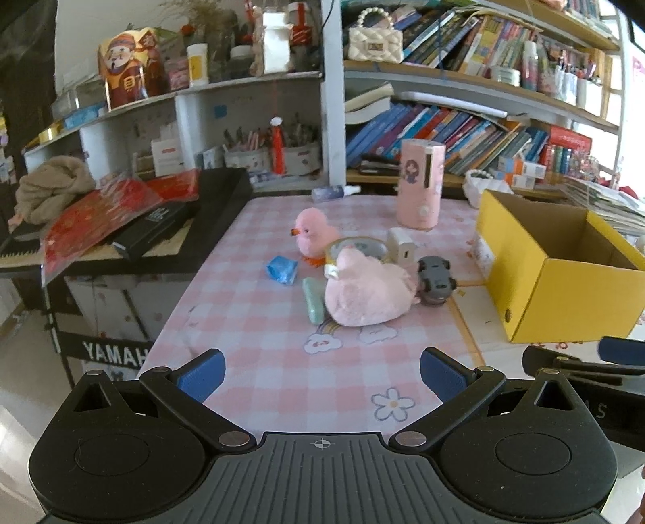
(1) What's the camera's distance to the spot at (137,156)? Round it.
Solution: 84 cm.
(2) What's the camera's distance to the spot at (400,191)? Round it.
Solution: 54 cm.
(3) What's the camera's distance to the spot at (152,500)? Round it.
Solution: 4 cm.
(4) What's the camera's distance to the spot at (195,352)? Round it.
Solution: 31 cm.
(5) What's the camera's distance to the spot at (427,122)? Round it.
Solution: 68 cm.
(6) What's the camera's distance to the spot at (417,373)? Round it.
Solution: 28 cm.
